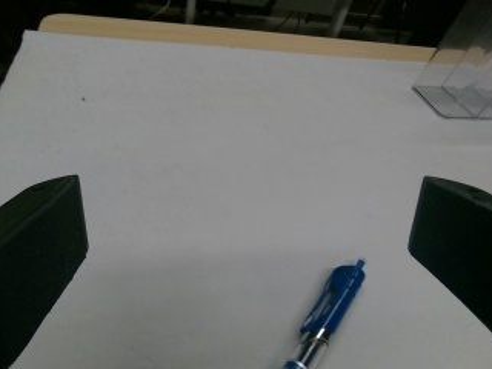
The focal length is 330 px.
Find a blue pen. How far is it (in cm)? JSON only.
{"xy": [320, 325], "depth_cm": 15.6}
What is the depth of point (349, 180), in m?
0.241
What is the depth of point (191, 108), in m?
0.267
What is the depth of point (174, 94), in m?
0.276
